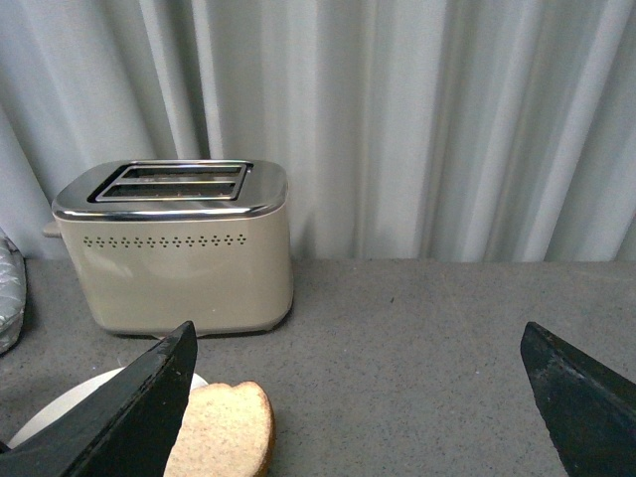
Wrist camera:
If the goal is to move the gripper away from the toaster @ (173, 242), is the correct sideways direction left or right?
Right.
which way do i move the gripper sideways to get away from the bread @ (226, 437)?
Right.
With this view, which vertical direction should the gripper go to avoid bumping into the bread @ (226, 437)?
Up.
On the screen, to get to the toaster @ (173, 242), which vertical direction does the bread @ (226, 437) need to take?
Up.
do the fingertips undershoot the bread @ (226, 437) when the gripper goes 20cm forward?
No.
